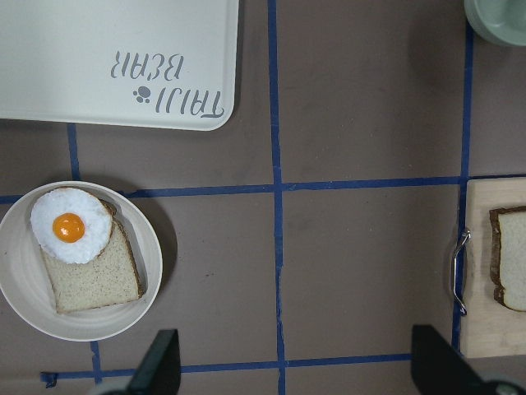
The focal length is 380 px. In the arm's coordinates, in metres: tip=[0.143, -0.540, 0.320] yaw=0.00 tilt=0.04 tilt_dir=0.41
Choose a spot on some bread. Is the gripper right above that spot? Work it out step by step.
Bread: pixel (508, 221)
Where the gripper would land: (265, 220)
Gap right in the image ≈ 0.293 m
Gap up in the image ≈ -0.005 m
Image right, in the arm's axes = (cos(yaw), sin(yaw)) = (cos(0.00), sin(0.00)) = (1.000, 0.000)
Image up, in the arm's axes = (-sin(yaw), cos(yaw)) = (0.000, 1.000)
Move = gap right × image right + gap up × image up = 0.293 × (1.000, 0.000) + (-0.005) × (0.000, 1.000) = (0.293, -0.005) m
Target = tip + move = (0.143, -0.540) + (0.293, -0.005) = (0.436, -0.545) m
Length of the move = √(0.293² + (-0.005)²) = 0.293 m
Lined up (within 0.02 m)? 0.293 ≥ 0.02, so no
